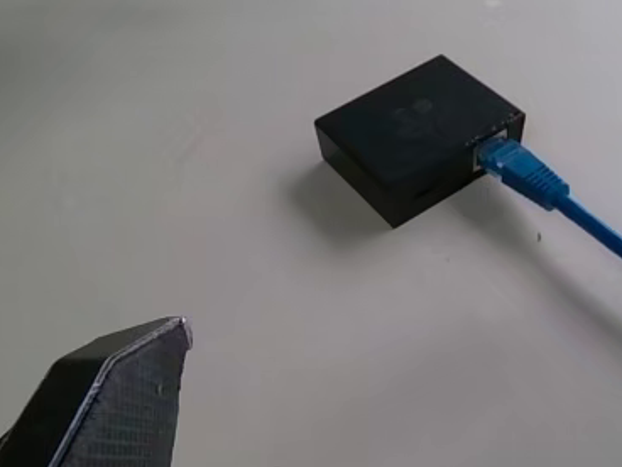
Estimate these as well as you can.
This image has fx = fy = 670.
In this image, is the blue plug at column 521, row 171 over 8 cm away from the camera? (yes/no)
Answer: yes
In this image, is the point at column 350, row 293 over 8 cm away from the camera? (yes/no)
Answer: yes
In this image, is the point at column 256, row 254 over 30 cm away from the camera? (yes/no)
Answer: no
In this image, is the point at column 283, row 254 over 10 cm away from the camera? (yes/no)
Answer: yes
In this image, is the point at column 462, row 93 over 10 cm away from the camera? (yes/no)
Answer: yes
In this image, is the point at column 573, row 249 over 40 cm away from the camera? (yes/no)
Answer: no
